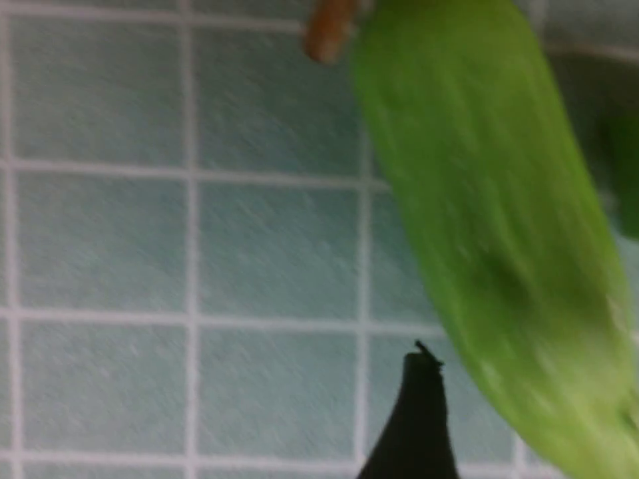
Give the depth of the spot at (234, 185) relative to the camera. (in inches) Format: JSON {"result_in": 6.9}
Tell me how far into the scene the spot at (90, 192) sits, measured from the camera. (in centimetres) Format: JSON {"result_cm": 17.4}
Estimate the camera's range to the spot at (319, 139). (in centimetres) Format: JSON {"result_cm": 17.5}
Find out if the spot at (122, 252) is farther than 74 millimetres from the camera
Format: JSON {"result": true}
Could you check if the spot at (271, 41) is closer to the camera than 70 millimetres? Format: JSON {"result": false}
